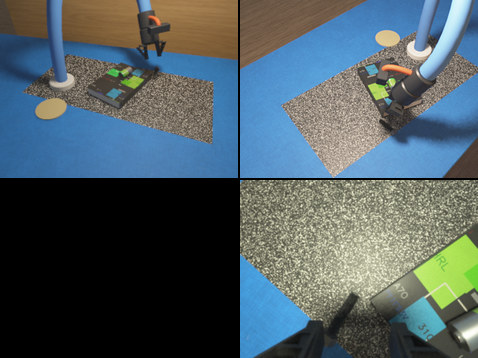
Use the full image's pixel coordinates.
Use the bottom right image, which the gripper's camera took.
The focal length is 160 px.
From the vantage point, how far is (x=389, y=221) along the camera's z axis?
19.3 centimetres

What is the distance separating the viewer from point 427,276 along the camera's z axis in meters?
0.16

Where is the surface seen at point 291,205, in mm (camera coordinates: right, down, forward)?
(-84, -79, 202)

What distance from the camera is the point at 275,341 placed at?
0.18 meters

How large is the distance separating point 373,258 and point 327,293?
6.7 centimetres

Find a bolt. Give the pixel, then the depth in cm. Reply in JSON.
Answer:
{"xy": [339, 320], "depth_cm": 17.0}

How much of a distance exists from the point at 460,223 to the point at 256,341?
0.894 ft

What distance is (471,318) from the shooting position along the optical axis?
133 mm

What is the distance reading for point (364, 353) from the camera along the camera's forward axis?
6.99 inches

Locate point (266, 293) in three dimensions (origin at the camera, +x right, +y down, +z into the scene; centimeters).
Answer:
(-11.0, 2.9, 19.1)

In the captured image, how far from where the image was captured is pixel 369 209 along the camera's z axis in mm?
196

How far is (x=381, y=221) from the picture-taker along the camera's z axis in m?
0.19

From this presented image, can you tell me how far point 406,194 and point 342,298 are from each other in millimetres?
148

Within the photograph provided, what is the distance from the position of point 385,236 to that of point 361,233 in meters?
0.03

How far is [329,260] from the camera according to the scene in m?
0.19
